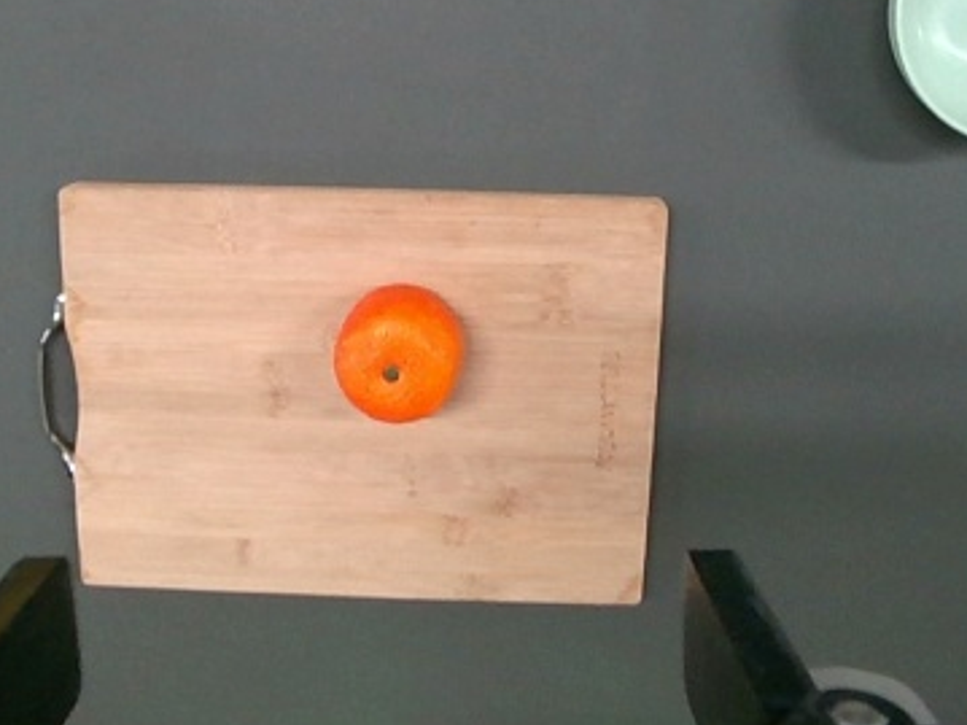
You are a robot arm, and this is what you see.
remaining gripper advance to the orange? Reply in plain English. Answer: Roughly 35.5cm ahead of the tips.
